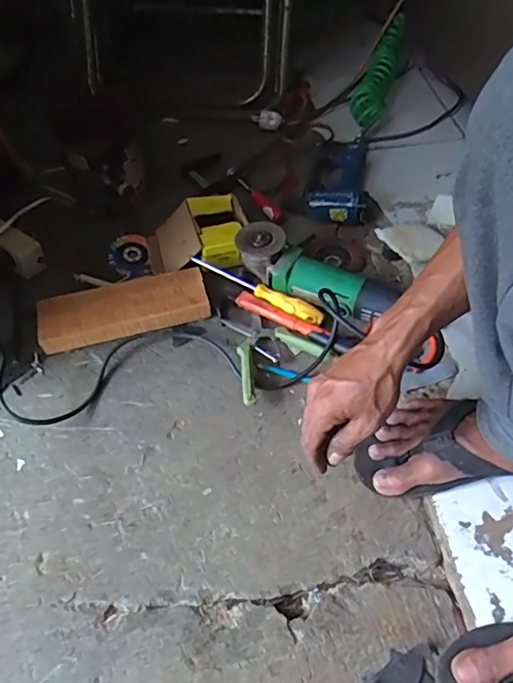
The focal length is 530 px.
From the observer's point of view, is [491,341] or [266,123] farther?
[266,123]

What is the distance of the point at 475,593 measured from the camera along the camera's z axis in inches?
20.82

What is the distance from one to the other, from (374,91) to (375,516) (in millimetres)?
848

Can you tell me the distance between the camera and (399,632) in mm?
520

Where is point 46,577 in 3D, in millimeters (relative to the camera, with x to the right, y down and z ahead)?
(-224, 252, 560)

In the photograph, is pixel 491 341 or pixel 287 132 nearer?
pixel 491 341

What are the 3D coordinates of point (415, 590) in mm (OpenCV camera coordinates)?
(165, 258, 544)

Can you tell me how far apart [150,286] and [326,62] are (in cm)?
85.1

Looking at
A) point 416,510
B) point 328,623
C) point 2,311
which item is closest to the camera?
point 328,623

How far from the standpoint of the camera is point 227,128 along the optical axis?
109.9cm

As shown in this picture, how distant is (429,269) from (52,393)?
500 millimetres

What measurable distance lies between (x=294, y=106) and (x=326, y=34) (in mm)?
249

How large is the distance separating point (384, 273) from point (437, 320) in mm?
349

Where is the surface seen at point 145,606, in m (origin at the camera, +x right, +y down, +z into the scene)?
(-0.114, 0.273, 0.541)

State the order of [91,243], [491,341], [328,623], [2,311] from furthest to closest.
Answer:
[91,243]
[2,311]
[328,623]
[491,341]

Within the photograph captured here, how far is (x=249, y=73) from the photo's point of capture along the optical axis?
135.8 cm

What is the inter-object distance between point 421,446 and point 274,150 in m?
0.67

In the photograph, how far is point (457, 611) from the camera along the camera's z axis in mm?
533

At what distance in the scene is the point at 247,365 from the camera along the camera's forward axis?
69.6 centimetres

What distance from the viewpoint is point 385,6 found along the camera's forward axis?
1.38m

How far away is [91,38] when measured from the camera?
1.19 m

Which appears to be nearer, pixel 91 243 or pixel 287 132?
pixel 91 243

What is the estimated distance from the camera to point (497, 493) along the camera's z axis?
58.8 cm
